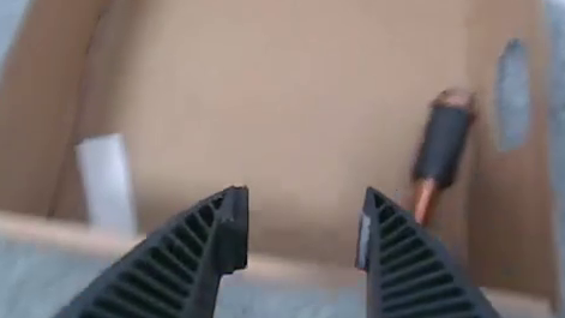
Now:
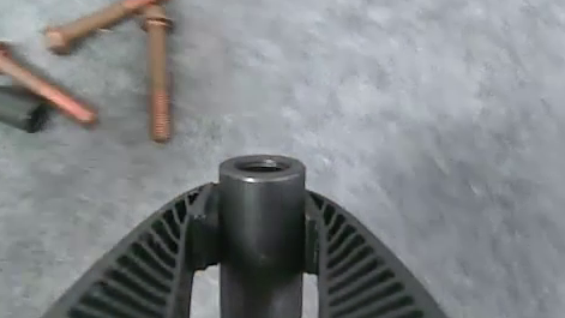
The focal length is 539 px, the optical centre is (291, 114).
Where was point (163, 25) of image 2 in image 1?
out of view
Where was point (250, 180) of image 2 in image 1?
moved
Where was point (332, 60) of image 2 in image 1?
out of view
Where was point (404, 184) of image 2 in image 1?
out of view
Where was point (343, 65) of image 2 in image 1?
out of view
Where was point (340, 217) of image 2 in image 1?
on the gripper
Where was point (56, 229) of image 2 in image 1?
out of view
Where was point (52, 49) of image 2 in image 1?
out of view
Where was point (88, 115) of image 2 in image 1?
out of view
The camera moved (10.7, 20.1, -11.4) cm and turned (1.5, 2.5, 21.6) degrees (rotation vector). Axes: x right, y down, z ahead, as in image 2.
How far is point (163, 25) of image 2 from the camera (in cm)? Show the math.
Match in image 1: out of view, so can't triangulate
Estimated depth ≈ 29.8 cm
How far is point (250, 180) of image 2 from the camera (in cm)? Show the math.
Match in image 1: it moved, so can't triangulate
Estimated depth ≈ 11.4 cm
